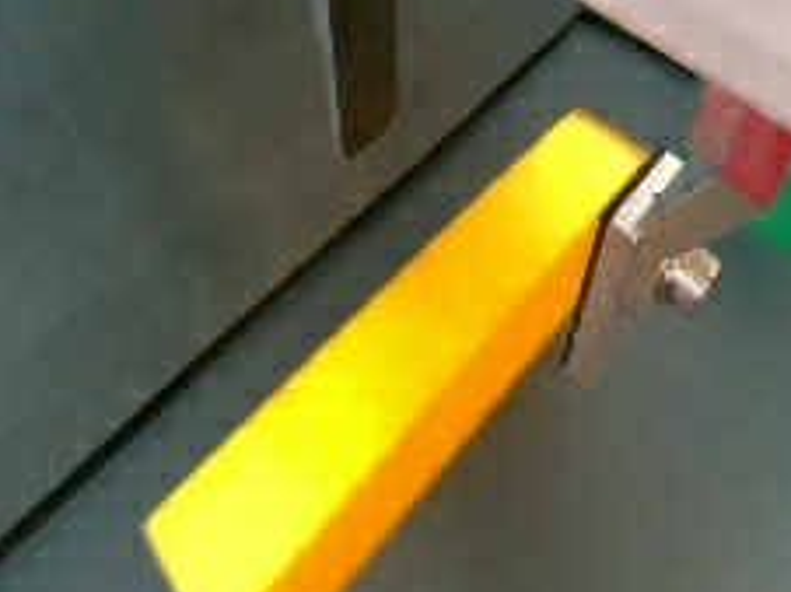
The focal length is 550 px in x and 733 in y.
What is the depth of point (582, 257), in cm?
21.2
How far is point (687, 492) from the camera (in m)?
0.188
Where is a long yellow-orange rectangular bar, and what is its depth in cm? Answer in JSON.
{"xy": [260, 544], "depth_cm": 14.7}
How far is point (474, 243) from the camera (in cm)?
19.8
